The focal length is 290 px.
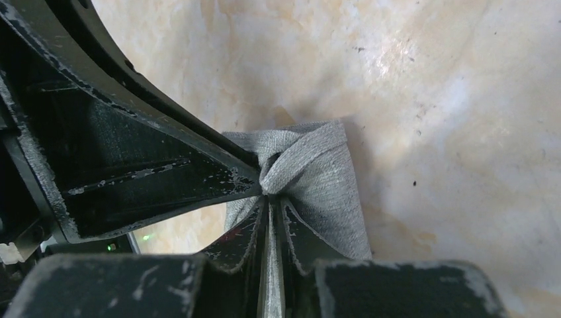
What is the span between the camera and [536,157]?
0.09 m

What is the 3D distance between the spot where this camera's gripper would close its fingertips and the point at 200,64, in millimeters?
117

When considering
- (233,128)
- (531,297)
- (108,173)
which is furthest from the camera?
(233,128)

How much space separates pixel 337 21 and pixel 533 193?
0.331ft

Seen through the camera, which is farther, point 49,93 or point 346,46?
point 346,46

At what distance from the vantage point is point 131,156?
0.386 feet

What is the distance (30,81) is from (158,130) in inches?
1.68

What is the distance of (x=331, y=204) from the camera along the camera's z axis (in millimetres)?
121

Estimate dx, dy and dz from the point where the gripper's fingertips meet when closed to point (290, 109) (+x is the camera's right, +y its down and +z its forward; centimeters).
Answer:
(0.9, -4.8, 0.5)

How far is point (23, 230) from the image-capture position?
102 millimetres

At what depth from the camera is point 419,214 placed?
115 mm

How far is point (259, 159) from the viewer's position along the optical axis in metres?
0.14

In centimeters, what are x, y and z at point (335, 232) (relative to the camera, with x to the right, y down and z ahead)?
(2.3, 3.0, 12.1)

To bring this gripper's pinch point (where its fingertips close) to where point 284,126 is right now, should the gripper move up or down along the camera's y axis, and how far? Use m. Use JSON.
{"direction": "up", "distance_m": 0.039}

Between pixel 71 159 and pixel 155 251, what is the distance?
203 mm

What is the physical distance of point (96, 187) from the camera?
0.11 meters

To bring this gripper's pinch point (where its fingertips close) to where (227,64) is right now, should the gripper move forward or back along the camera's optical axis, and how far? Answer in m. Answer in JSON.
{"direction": "forward", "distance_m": 0.035}

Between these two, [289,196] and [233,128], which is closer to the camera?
[289,196]

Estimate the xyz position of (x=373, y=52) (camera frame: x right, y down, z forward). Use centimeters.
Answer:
(3.9, -4.6, 12.1)

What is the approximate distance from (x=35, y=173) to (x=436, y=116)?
147 millimetres

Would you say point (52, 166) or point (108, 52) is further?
point (108, 52)

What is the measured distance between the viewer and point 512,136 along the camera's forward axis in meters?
0.09

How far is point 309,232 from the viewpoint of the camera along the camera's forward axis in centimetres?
9.5

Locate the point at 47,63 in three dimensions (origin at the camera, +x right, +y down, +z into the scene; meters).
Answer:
(-0.078, -0.033, 0.095)

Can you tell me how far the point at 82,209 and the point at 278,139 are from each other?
0.281 ft

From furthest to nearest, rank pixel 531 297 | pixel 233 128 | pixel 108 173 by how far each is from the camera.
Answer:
pixel 233 128 > pixel 108 173 > pixel 531 297
